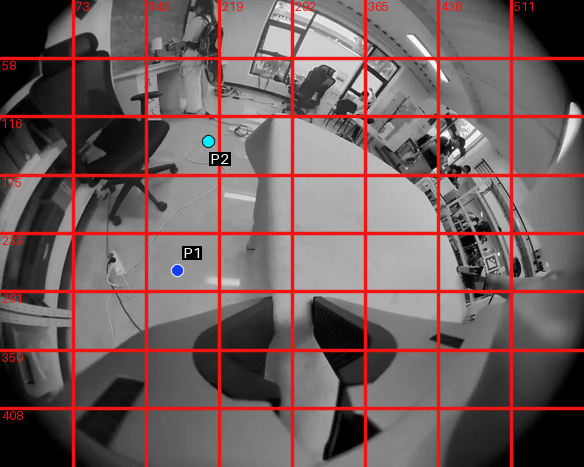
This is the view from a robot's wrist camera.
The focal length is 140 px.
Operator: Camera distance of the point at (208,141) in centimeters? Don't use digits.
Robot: One hundred sixty-six centimetres
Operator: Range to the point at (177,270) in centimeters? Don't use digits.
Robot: Ninety-seven centimetres
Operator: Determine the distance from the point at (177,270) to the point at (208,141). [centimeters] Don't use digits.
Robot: One hundred eighty-two centimetres
